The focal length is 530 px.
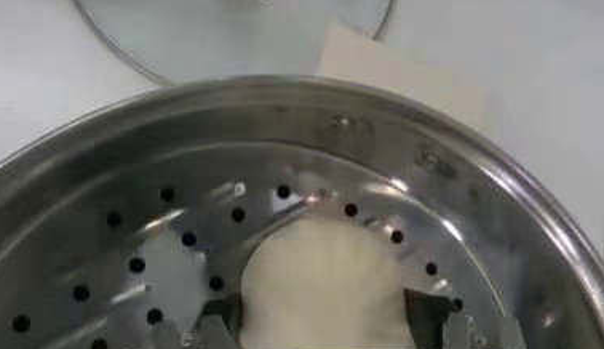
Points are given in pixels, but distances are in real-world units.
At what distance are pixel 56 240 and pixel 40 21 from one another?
0.220 m

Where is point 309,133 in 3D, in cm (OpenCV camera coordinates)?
(0.4, -1.9, 25.5)

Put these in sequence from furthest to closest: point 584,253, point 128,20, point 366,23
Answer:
1. point 366,23
2. point 128,20
3. point 584,253

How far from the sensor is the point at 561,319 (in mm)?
249

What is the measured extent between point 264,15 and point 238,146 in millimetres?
205

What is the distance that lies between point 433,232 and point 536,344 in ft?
0.241

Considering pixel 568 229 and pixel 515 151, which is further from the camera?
pixel 515 151

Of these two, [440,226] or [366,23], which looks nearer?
[440,226]

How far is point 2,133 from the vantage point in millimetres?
362

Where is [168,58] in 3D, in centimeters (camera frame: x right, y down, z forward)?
(-10.0, -8.7, 39.9)

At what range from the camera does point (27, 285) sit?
8.39 inches

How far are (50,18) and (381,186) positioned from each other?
28.4 centimetres

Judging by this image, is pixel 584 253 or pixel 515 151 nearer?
pixel 584 253

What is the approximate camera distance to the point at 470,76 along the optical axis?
471 millimetres

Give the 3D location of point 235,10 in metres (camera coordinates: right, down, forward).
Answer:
(-0.053, -0.130, 0.421)

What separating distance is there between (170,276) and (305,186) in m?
0.077

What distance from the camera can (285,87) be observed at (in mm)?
246

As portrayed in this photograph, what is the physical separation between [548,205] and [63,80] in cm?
32.8

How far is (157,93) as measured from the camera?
0.789 feet

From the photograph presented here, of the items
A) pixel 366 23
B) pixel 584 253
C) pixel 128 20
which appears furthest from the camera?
pixel 366 23

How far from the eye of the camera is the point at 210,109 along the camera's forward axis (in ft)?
0.811

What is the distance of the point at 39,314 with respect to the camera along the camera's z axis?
0.214 metres

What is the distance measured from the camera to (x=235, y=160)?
0.847 ft
